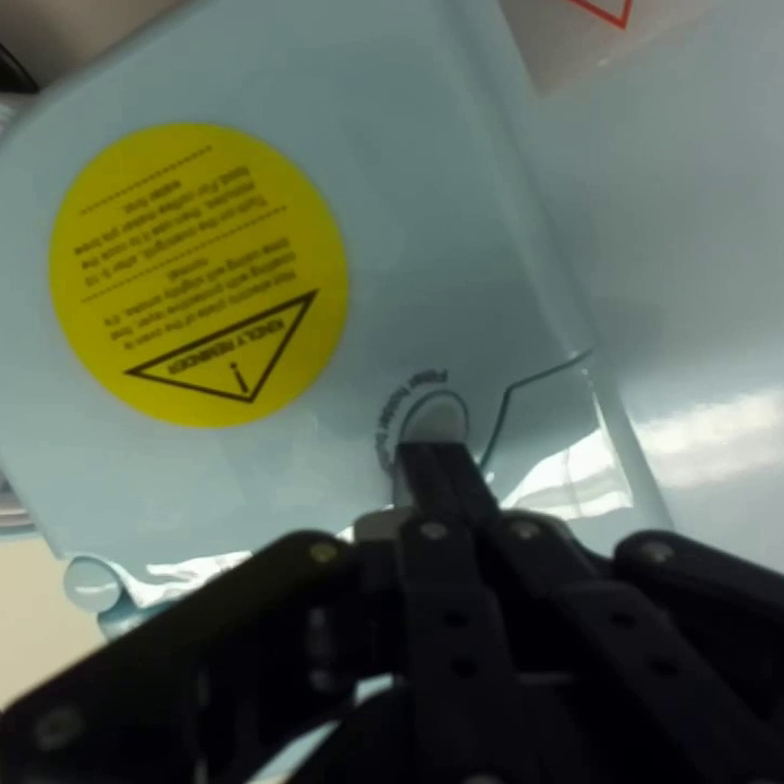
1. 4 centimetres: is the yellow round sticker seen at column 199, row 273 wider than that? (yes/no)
yes
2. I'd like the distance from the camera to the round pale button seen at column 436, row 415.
17.2 centimetres
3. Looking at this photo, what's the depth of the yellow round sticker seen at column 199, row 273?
16.9 centimetres
